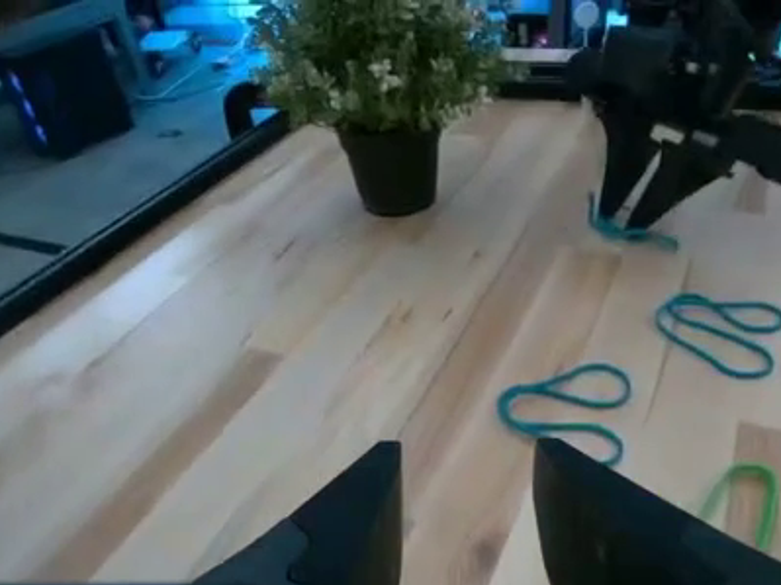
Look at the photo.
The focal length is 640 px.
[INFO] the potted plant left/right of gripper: left
